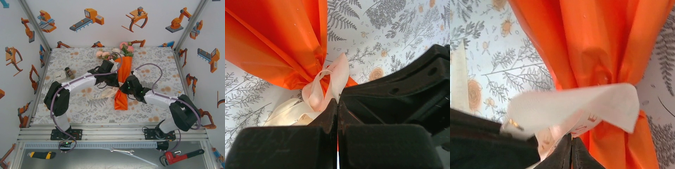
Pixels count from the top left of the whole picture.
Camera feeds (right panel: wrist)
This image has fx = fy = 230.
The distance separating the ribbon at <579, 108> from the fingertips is 43 mm.
